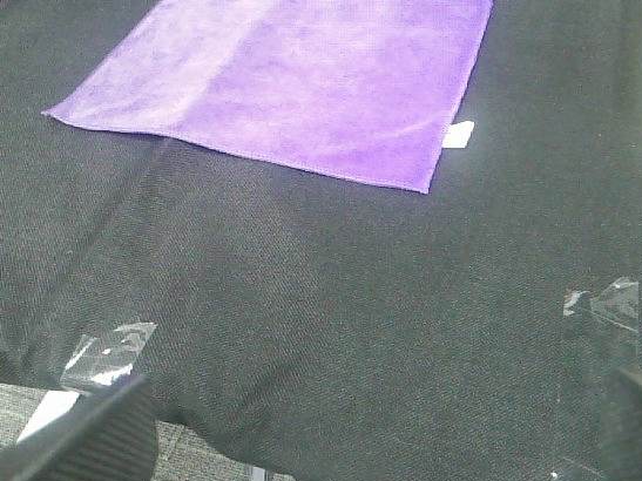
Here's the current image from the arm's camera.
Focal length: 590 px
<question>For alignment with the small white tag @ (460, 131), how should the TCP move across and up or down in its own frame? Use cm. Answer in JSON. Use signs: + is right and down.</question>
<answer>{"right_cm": 7.5, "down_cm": -0.2}</answer>
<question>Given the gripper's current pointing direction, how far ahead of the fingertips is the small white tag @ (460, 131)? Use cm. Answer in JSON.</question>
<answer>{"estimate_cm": 36.8}</answer>
